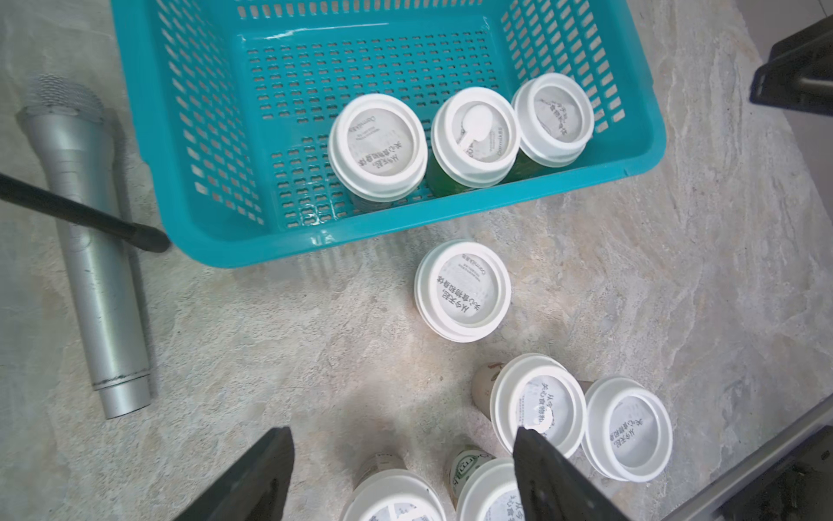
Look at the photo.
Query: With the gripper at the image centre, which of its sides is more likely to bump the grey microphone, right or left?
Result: left
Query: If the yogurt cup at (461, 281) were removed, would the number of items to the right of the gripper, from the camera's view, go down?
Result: yes
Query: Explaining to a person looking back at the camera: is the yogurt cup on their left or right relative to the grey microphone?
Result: left
